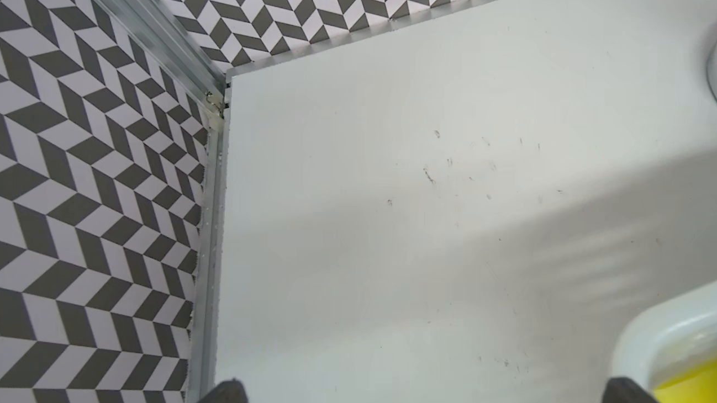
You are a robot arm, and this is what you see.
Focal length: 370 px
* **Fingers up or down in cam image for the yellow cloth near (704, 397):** down
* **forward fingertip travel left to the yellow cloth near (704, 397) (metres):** 0.08
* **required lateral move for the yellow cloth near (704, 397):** right
